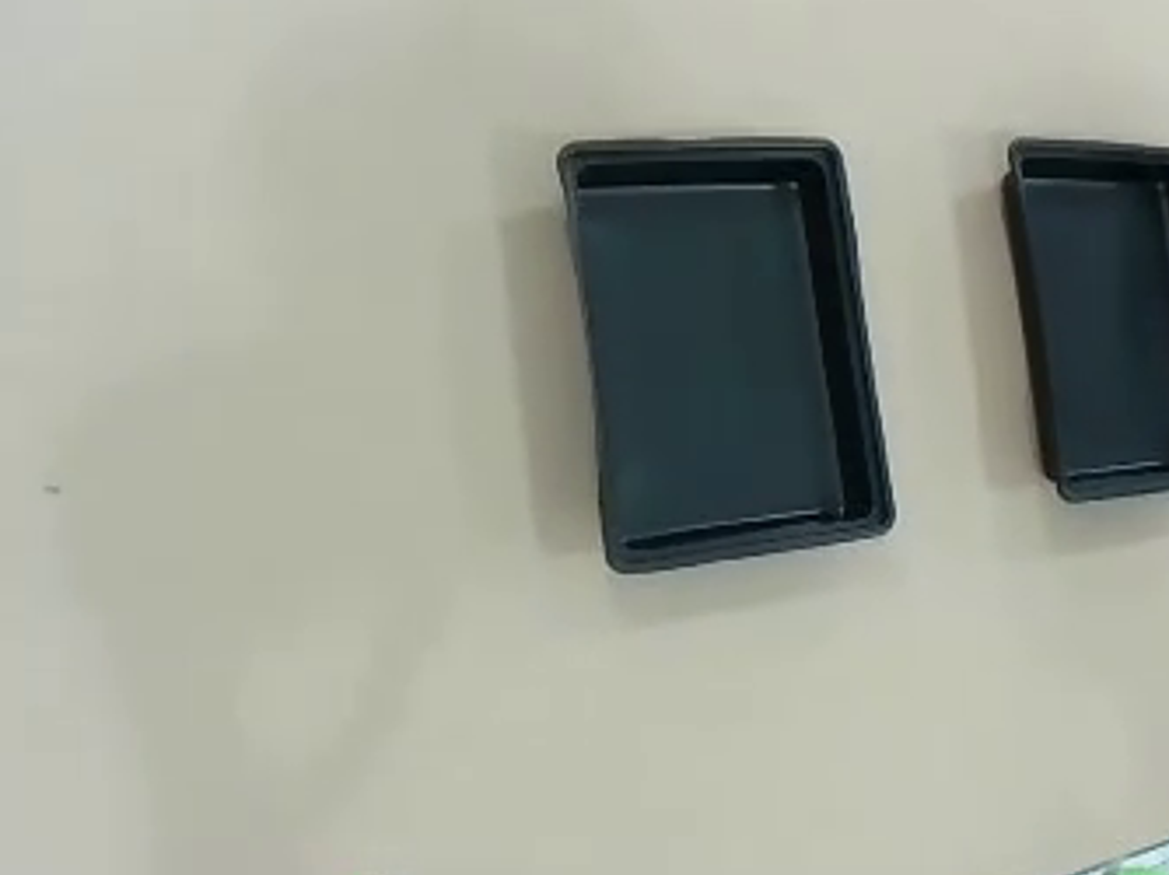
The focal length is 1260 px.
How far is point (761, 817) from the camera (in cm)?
58.5
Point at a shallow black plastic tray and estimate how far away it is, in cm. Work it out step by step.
Position in the image: (740, 446)
Edge pixels: (593, 360), (861, 329)
Span in the image = sqrt((861 - 593)^2 + (360 - 329)^2) = 270 px
True span: about 12.6 cm
Depth = focal length * true span / span in the image = 1260 * 12.6 / 270 = 58.8 cm
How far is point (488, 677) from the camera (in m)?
0.541
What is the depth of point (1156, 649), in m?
0.674
